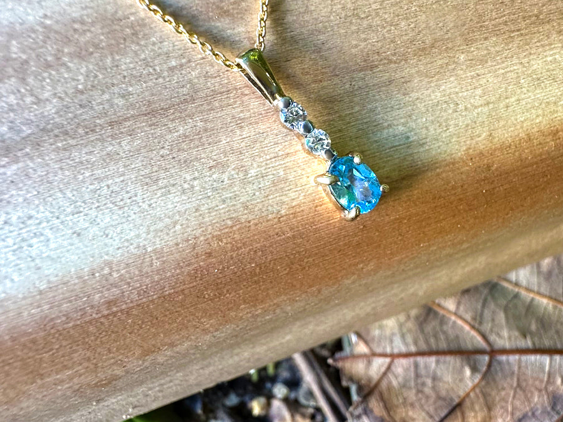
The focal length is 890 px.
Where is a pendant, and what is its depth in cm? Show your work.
Location: (317, 142)
Endpoints: (243, 53), (371, 208)
Span in pixels = √((371 - 243)² + (208 - 53)²) = 201 px
Real span ≈ 2.0 cm
Distance from the camera = focal length × real span / span in pixels = 890 × 2.0 / 201 = 8.9 cm
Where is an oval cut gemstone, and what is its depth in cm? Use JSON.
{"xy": [354, 184], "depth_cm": 8.8}
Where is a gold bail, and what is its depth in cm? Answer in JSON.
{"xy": [259, 75], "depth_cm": 9.2}
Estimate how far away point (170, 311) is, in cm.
8.7
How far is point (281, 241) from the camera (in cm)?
8.9
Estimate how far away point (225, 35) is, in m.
0.096
